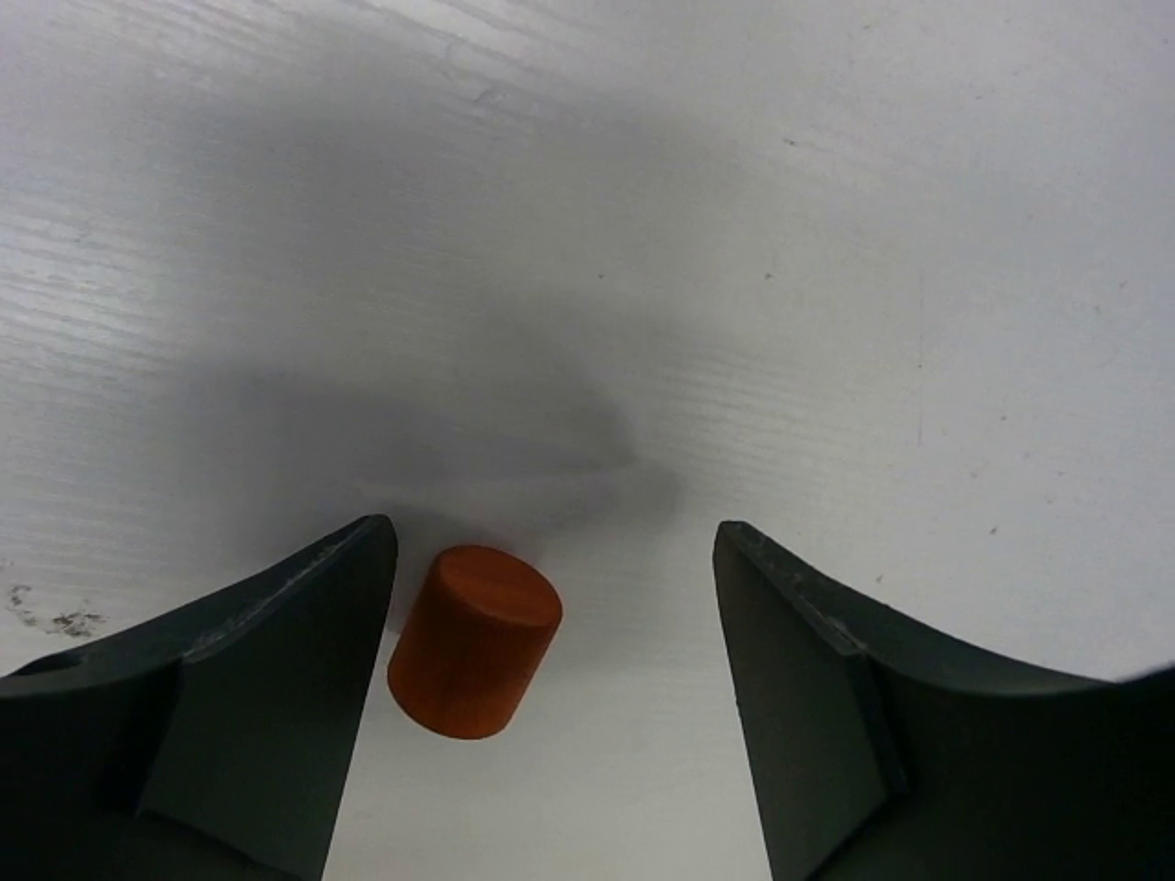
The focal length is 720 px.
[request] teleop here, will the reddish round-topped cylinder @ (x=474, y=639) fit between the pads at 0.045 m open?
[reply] yep
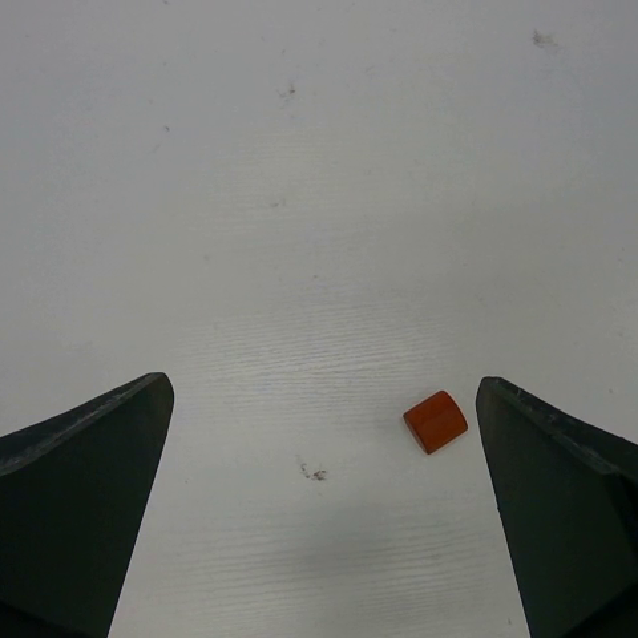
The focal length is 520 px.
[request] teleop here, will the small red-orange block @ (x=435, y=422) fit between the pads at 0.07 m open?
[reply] yep
